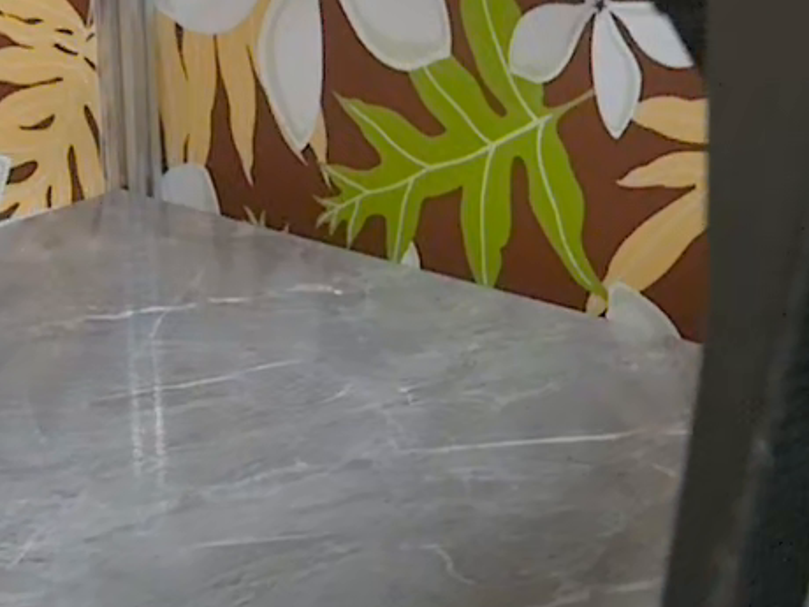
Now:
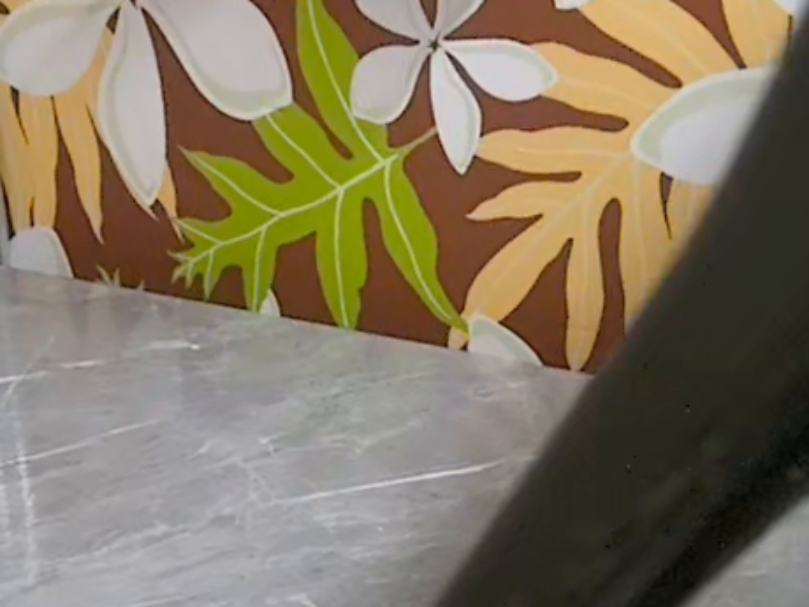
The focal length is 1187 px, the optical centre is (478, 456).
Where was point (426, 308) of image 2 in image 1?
[567, 272]
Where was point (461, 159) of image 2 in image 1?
[617, 123]
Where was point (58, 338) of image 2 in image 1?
[206, 273]
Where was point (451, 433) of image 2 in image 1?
[586, 399]
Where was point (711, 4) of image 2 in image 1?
out of view
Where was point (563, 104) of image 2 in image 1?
hidden
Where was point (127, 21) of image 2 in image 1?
out of view
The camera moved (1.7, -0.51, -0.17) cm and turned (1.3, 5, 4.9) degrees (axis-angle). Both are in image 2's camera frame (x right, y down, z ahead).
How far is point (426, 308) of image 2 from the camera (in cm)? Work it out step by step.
Same point in image 1: (567, 272)
Lens distortion: small, but non-square pixels can throw off triangulation
Estimated depth ≈ 84.2 cm
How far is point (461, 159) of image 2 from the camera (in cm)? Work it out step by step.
Same point in image 1: (617, 123)
Lens distortion: small, but non-square pixels can throw off triangulation
Estimated depth ≈ 78.8 cm
